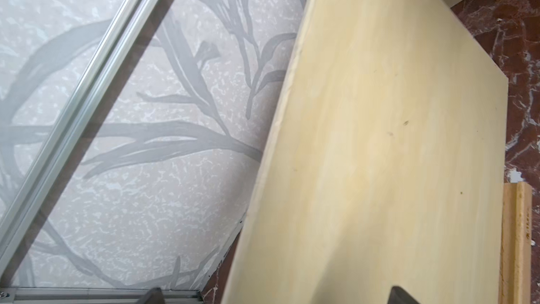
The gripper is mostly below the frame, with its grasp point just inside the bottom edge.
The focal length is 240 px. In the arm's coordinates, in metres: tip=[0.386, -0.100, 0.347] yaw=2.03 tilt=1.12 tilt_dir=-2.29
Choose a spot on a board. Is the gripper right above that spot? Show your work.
Board: pixel (376, 204)
Where the gripper would land: (330, 300)
Gap right in the image ≈ 0.025 m
Gap up in the image ≈ 0.050 m
Image right, in the arm's axes = (cos(yaw), sin(yaw)) = (cos(2.03), sin(2.03)) = (-0.443, 0.896)
Image up, in the arm's axes = (-sin(yaw), cos(yaw)) = (-0.896, -0.443)
Move = gap right × image right + gap up × image up = 0.025 × (-0.443, 0.896) + 0.050 × (-0.896, -0.443) = (-0.056, 0.000) m
New position = tip + move = (0.386, -0.100) + (-0.056, 0.000) = (0.330, -0.100) m
Length of the move = √((-0.056)² + 0.000²) = 0.056 m
Lined up (within 0.02 m)? 0.056 ≥ 0.02, so no
